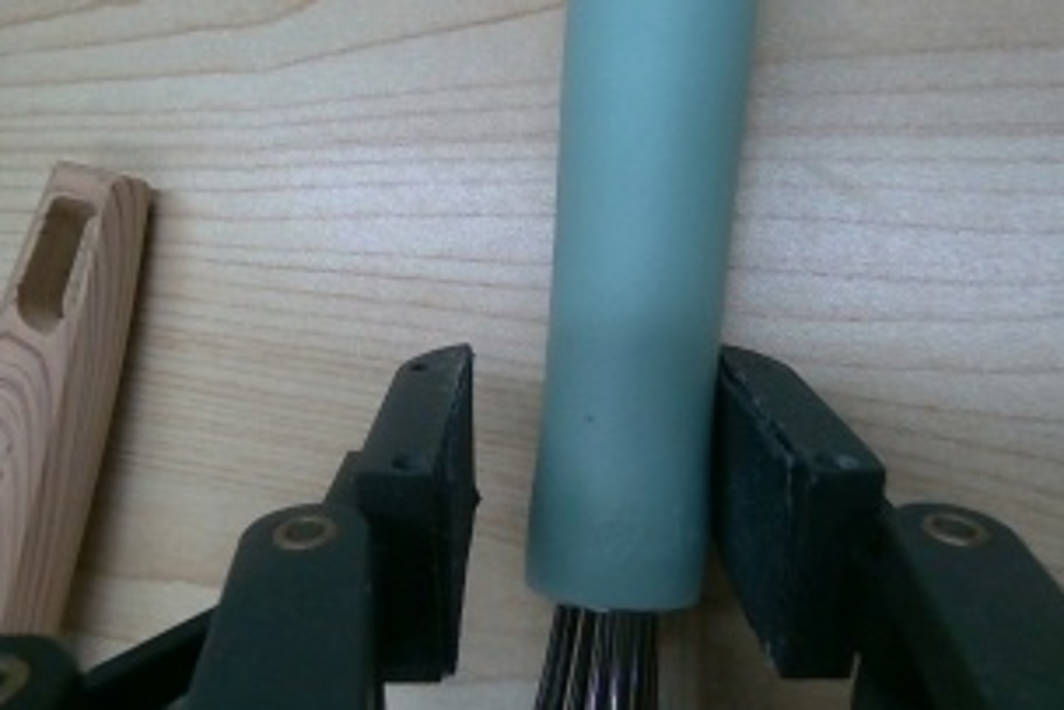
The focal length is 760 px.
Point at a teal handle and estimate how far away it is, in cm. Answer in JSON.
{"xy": [645, 281], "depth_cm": 8.3}
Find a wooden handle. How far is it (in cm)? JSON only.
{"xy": [29, 421], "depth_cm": 12.2}
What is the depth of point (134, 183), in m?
0.131
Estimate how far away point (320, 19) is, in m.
0.129
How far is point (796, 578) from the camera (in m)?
0.072
